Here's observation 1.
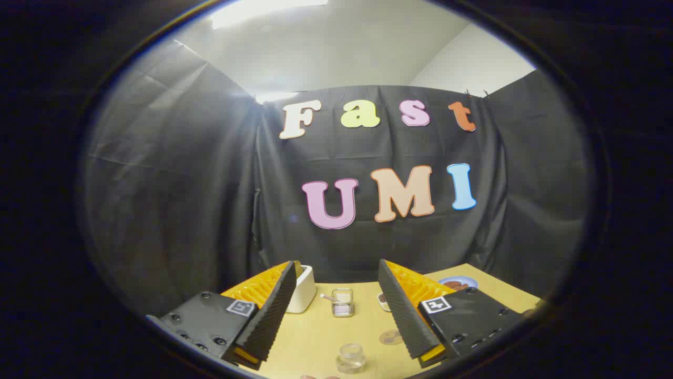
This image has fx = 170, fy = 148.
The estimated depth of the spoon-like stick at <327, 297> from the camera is 449 mm.
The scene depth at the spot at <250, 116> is 874 mm.
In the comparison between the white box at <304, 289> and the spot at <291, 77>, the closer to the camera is the white box at <304, 289>.
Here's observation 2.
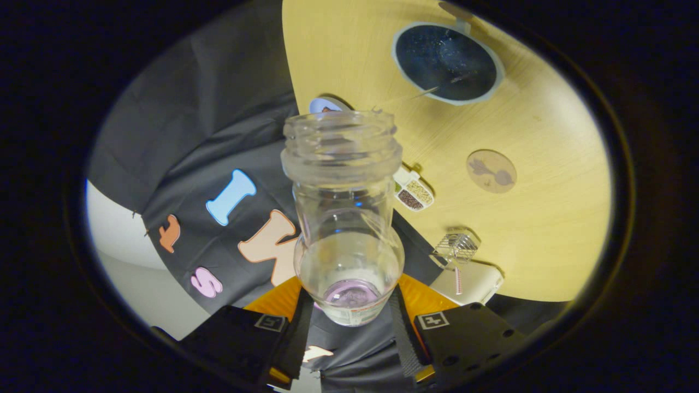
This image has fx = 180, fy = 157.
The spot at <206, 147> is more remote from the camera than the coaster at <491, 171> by 455 mm.
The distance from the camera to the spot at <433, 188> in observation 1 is 832 mm.
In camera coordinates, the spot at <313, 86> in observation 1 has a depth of 1203 mm.
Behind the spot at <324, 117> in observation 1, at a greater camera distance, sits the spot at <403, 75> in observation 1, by 220 mm.
